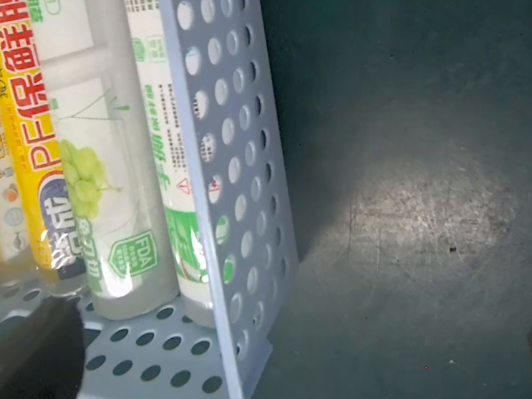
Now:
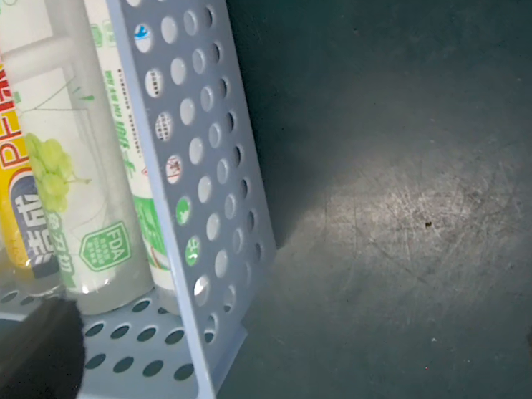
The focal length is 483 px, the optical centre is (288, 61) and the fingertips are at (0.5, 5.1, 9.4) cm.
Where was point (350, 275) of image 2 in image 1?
[371, 293]
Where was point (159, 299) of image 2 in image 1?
[184, 308]
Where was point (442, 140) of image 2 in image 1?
[472, 168]
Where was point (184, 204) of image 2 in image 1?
[223, 223]
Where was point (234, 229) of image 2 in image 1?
[264, 246]
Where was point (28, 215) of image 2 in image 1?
[56, 218]
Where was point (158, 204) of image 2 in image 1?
[202, 223]
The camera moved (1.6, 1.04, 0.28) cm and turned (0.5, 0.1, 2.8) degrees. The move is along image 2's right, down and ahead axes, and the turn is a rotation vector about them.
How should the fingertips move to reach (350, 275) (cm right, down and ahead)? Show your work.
Match in image 1: (371, 293)
Lens distortion: small
Corrected for the turn = (371, 293) rotated by (-0.5, -0.1, -2.8) degrees = (382, 294)
Disparity in x = 382 - 350 = 32 px
Pixels from centre = 382 - 288 = 94 px
Depth = (focal length × move right - pixels from centre × move ahead) / disparity = (483 × 1.6 - 94 × 0.28) / 32 = (772.8 - 26.32) / 32 = 746.48 / 32 = 23.3 cm
Right of the camera ≈ 3.0 cm
Down from the camera ≈ 9.7 cm
From the fingertips = (right, down, depth) - fingertips = (3.0, 9.7, 23.3) - (0.5, 5.1, 9.4) = (2.5, 4.6, 13.9) cm
Between the fingers? no
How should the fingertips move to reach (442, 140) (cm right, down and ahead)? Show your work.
Match in image 1: (472, 168)
Lens distortion: small
Corrected for the turn = (472, 168) rotated by (-0.5, -0.1, -2.8) degrees = (476, 163)
Disparity in x = 476 - 442 = 34 px
Pixels from centre = 476 - 288 = 188 px
Depth = (focal length × move right - pixels from centre × move ahead) / disparity = (483 × 1.6 - 188 × 0.28) / 34 = (772.8 - 52.64) / 34 = 720.16 / 34 = 21.2 cm
Right of the camera ≈ 6.8 cm
Down from the camera ≈ 3.2 cm
From the fingertips = (right, down, depth) - fingertips = (6.8, 3.2, 21.2) - (0.5, 5.1, 9.4) = (6.3, -1.9, 11.8) cm
Between the fingers? no
